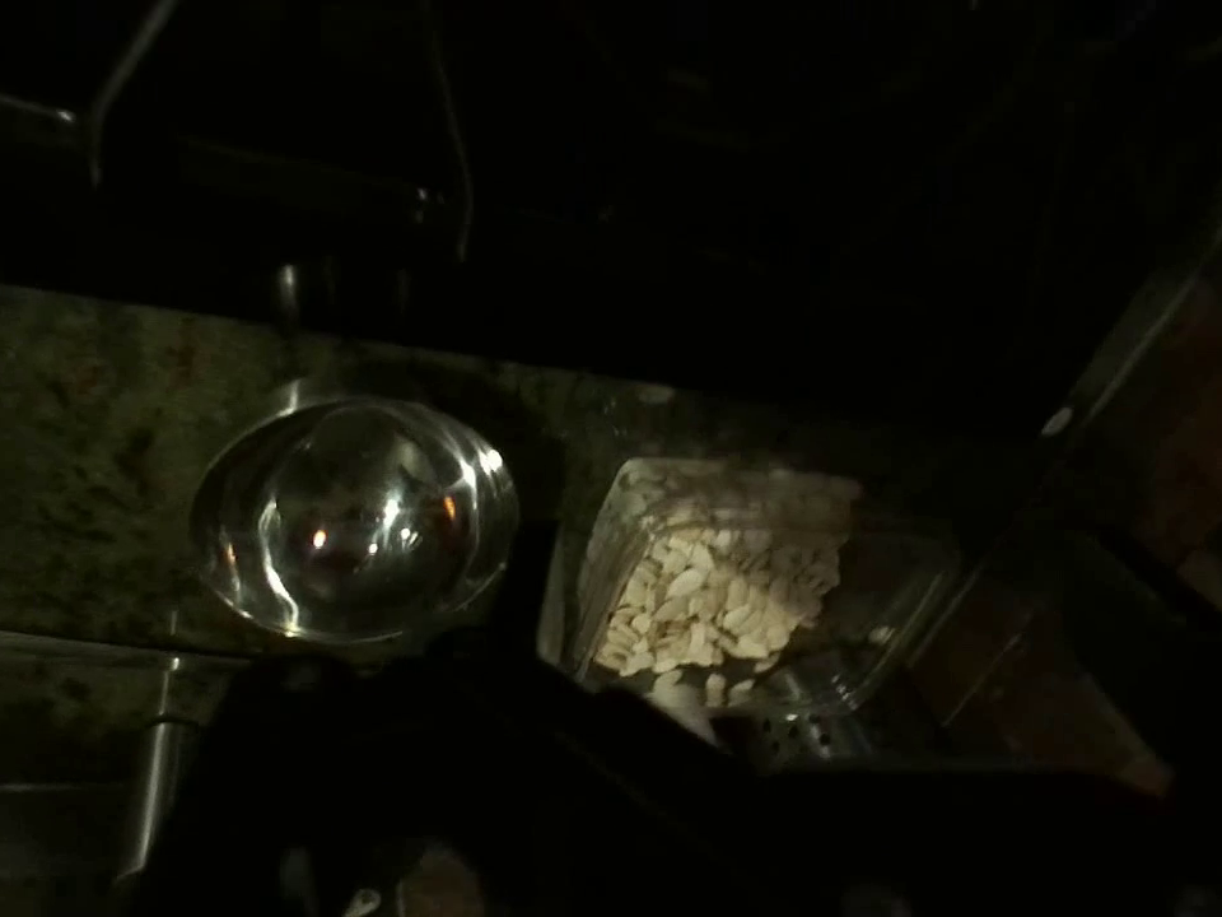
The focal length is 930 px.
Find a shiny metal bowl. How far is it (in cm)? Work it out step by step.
Pixel: (358, 524)
Edge pixels: (197, 551), (514, 487)
Size in pixels = sqrt((514 - 197)^2 + (551 - 487)^2) = 323 px
Real size ≈ 12.8 cm
Depth = focal length * real size / size in pixels = 930 * 12.8 / 323 = 36.9 cm
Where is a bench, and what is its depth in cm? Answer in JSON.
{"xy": [29, 433], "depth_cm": 35.0}
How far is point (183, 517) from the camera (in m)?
0.394
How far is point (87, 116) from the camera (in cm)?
28.7
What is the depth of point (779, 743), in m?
0.543
